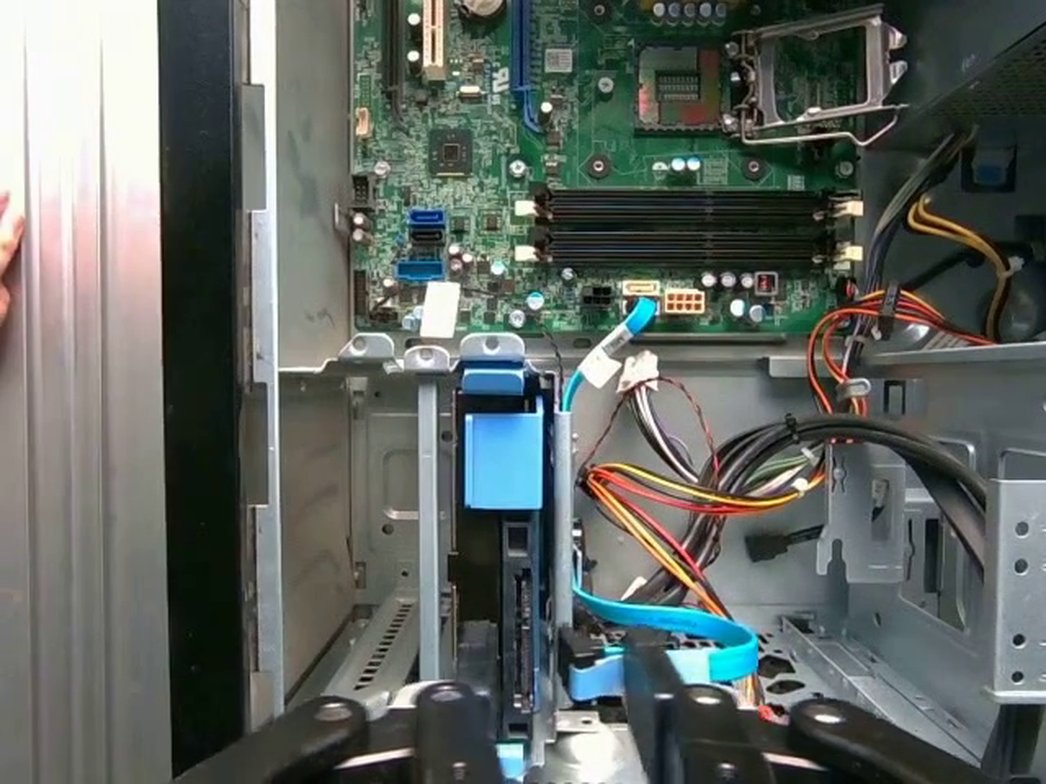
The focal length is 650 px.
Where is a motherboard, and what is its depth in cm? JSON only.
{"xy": [553, 159], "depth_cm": 30.9}
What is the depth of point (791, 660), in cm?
29.0
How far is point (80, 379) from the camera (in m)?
0.338
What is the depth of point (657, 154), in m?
0.309
